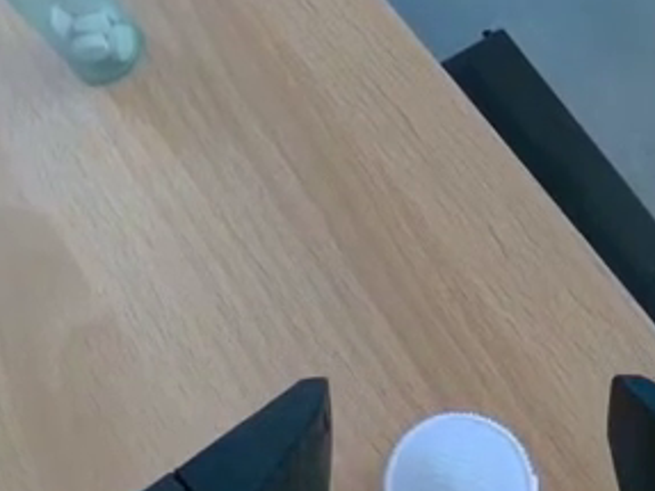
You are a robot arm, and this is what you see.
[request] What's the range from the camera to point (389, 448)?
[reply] About 18.8 centimeters.
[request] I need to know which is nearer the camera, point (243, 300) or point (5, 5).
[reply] Point (243, 300).
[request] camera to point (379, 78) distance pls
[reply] About 22.1 centimeters.
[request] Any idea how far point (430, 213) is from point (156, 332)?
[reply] About 8.1 centimeters.
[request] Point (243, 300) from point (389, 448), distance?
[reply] About 5.6 centimeters.
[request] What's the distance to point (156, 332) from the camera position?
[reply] About 20.5 centimeters.
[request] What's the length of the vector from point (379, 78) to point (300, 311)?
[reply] About 7.3 centimeters.
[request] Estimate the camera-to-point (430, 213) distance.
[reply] About 20.6 centimeters.
